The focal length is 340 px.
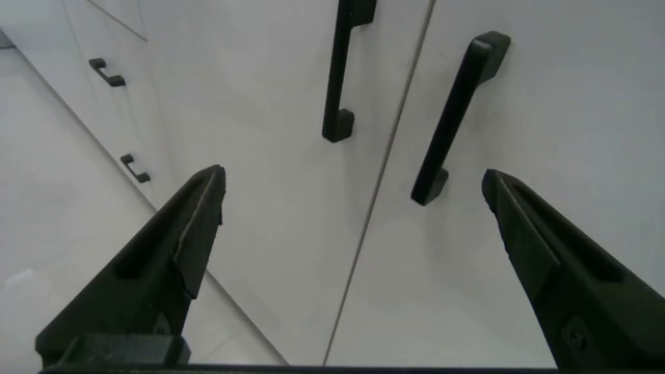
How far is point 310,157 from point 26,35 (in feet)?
4.214

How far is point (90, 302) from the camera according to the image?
68mm

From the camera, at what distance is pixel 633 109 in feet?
0.462

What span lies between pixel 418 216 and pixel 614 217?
11.0 cm

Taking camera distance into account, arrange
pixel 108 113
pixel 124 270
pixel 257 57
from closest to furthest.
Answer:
pixel 124 270 < pixel 257 57 < pixel 108 113

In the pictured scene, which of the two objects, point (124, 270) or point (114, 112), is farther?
point (114, 112)

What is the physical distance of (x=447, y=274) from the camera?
0.245 m

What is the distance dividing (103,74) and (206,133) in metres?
0.332

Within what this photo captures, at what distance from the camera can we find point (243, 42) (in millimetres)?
308

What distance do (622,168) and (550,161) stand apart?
0.028 metres

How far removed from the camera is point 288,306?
460 millimetres

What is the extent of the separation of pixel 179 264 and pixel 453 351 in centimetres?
25.5

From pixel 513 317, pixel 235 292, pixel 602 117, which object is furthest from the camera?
pixel 235 292

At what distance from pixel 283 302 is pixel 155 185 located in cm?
42.4

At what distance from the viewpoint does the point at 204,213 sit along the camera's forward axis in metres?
0.102

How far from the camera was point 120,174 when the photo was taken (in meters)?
1.030

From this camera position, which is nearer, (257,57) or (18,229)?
(257,57)

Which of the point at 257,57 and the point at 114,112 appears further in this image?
the point at 114,112

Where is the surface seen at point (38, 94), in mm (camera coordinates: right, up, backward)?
(-1101, 344, -1282)

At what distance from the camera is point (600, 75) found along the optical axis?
5.67 inches

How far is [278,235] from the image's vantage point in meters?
0.401

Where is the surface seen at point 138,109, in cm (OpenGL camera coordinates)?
(-33.9, 13.3, -59.9)

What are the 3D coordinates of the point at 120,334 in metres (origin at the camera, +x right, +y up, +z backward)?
(-0.039, -0.028, -0.063)
